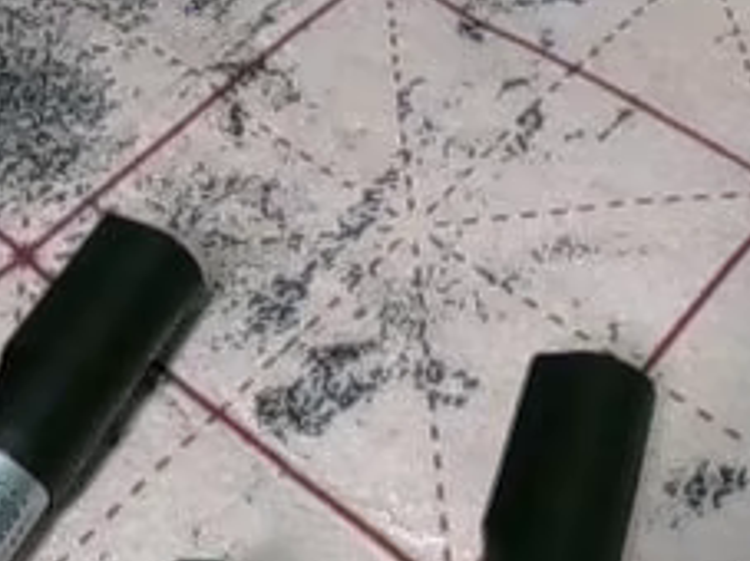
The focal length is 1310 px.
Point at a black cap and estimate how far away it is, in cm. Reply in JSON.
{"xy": [579, 430], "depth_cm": 18.7}
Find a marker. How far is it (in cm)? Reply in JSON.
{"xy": [34, 437], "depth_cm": 19.2}
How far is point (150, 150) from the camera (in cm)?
24.7
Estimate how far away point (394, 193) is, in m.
0.240
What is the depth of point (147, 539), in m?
0.197
